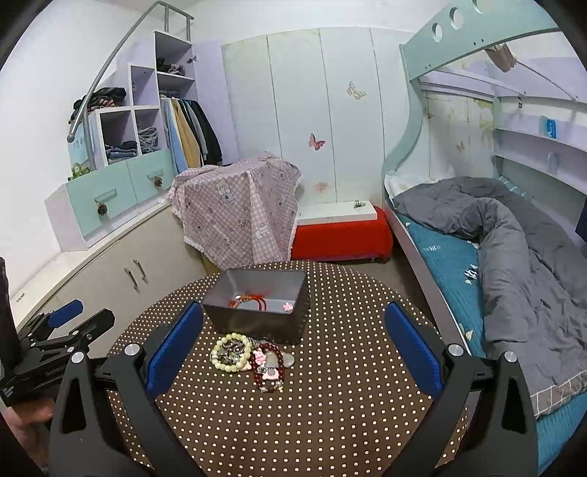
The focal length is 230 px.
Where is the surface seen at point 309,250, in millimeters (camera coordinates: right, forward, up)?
(122, 1603, -79)

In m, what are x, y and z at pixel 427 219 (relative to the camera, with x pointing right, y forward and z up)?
(0.749, 1.100, 0.111)

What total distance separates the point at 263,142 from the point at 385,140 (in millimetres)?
933

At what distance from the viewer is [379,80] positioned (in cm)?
128.0

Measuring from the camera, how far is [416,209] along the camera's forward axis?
3.939ft

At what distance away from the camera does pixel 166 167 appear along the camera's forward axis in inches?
44.88

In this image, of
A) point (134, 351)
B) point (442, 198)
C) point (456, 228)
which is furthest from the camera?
point (442, 198)

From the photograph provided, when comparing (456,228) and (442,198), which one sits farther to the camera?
(442,198)

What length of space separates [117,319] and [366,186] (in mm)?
1796

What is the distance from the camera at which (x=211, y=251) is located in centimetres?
123.7

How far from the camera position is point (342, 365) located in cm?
25.6

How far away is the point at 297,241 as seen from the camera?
1583 millimetres

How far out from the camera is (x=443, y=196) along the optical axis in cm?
117.6

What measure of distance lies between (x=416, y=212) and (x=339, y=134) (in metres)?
0.811

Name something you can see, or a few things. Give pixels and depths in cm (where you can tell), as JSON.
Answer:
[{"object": "low cabinet", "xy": [121, 264], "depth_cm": 73.6}, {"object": "red cord bracelet", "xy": [250, 303]}, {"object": "cream bead bracelet", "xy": [230, 352]}, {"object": "round brown polka-dot table", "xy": [330, 422], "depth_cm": 18.7}, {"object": "red bench", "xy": [341, 235], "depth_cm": 151.8}, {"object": "grey metal tin", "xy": [257, 323], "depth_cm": 29.2}]

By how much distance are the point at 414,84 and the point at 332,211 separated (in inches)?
47.53

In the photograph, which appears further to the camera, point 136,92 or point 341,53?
point 341,53

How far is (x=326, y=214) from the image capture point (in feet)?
5.147
